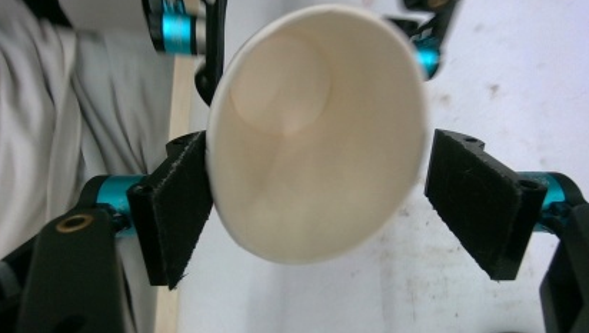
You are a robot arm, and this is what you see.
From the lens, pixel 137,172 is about 32.3 cm away.
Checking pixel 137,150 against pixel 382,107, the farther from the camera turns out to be pixel 137,150.
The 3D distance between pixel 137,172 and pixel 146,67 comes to 11.2 cm.
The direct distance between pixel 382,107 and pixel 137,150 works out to 28.7 cm.
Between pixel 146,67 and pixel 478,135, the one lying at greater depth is pixel 146,67.
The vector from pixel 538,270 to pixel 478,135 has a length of 11.6 cm.
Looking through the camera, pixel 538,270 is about 24.1 cm away.
